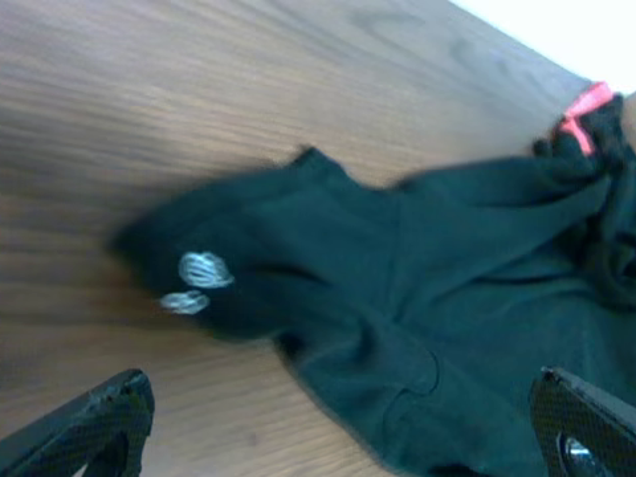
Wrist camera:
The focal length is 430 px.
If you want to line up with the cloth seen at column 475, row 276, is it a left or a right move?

right

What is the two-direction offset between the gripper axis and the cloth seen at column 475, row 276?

8.7 cm to the right, then 7.5 cm down.

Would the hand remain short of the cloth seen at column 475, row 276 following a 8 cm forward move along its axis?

Yes.

